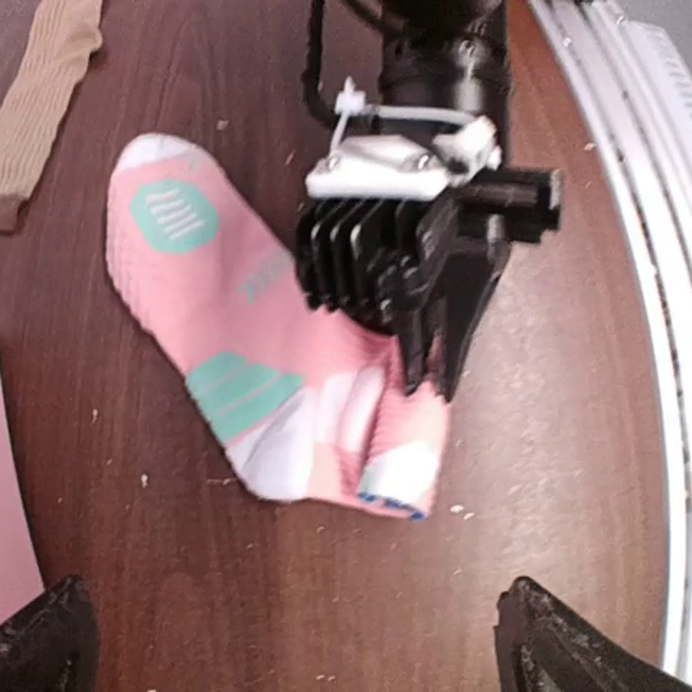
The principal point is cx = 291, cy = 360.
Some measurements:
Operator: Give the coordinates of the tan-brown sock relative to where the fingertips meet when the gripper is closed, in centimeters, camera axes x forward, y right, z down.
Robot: (20.8, -21.3, -20.1)
